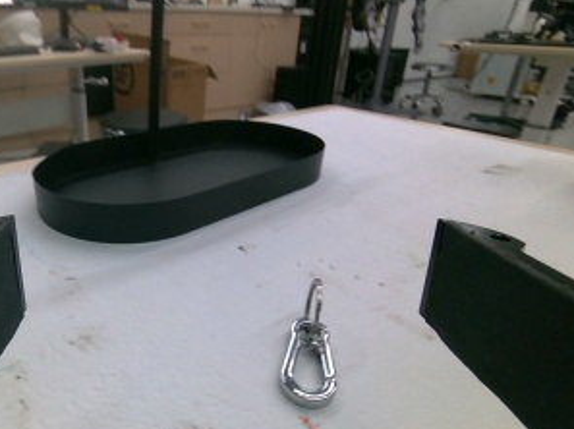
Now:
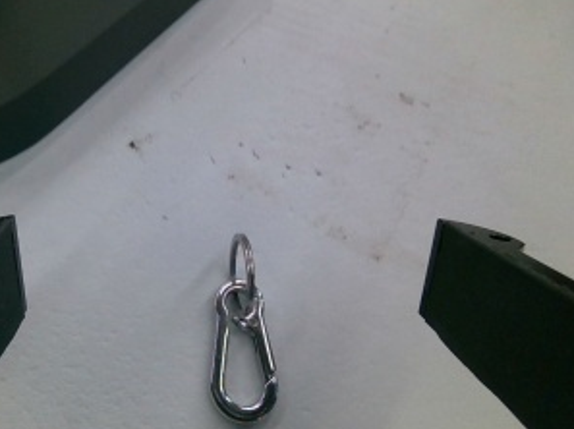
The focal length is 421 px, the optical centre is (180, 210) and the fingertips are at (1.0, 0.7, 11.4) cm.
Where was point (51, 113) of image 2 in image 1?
[189, 220]
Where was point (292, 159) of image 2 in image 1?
[361, 274]
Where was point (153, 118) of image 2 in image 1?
[258, 238]
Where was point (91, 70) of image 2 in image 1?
[221, 203]
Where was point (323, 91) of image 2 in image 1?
[389, 244]
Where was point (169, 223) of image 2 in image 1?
[261, 289]
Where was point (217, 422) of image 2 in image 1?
[283, 401]
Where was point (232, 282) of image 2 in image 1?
[304, 324]
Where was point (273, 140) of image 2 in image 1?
[346, 262]
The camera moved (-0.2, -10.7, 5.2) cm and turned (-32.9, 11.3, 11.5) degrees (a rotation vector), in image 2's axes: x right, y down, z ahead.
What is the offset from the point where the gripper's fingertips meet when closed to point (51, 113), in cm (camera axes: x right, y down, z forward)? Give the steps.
In image 1: (189, 220)
Lens distortion: small
Without the rotation = (189, 220) rotated by (32.9, -11.3, -11.5) degrees = (71, -42)
Disparity in y = -42 − 113 = -155 px
Pixels from centre = -42 − 210 = -252 px
Depth = (focal length × move down − pixels from centre × move ahead) ÷ disparity = (421 × (-10.7) − (-252) × 5.2) ÷ (-155) = (-4504.7 − (-1310.4)) ÷ (-155) = -3194.3 ÷ (-155) = 20.6 cm
Right of the camera = (x − centre x) × depth ÷ focal length = (51 − 180) × 20.6 ÷ 421 = -6.3 cm
Down from the camera = (y − centre y) × depth ÷ focal length = (113 − 210) × 20.6 ÷ 421 = -4.7 cm
Offset = (right, down, depth) − fingertips = (-6.3, -4.7, 20.6) − (1.0, 0.7, 11.4) = (-7.3, -5.4, 9.2) cm
Between the fingers? no
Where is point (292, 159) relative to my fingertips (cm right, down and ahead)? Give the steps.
In image 1: (361, 274)
Lens distortion: small
Without the rotation = (361, 274) rotated by (32.9, -11.3, -11.5) degrees = (265, -7)
Disparity in y = -7 − 159 = -166 px
Pixels from centre = -7 − 210 = -217 px
Depth = (focal length × move down − pixels from centre × move ahead) ÷ disparity = (421 × (-10.7) − (-217) × 5.2) ÷ (-166) = (-4504.7 − (-1128.4)) ÷ (-166) = -3376.3 ÷ (-166) = 20.3 cm
Right of the camera = (x − centre x) × depth ÷ focal length = (292 − 180) × 20.3 ÷ 421 = 5.4 cm
Down from the camera = (y − centre y) × depth ÷ focal length = (159 − 210) × 20.3 ÷ 421 = -2.5 cm
Offset = (right, down, depth) − fingertips = (5.4, -2.5, 20.3) − (1.0, 0.7, 11.4) = (4.4, -3.2, 8.9) cm
Between the fingers? no
